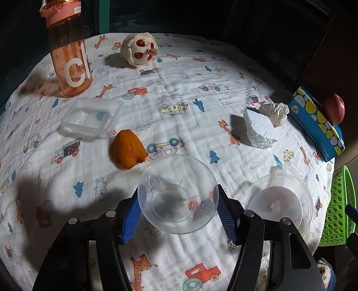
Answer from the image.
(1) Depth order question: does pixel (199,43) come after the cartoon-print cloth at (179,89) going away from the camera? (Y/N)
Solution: Y
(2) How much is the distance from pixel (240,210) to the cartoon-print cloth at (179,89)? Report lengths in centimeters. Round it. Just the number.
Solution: 23
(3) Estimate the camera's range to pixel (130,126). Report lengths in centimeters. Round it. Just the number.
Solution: 18
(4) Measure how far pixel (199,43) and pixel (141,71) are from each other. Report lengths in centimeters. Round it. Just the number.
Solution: 35
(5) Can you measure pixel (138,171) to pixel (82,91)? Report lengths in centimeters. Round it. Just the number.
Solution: 21
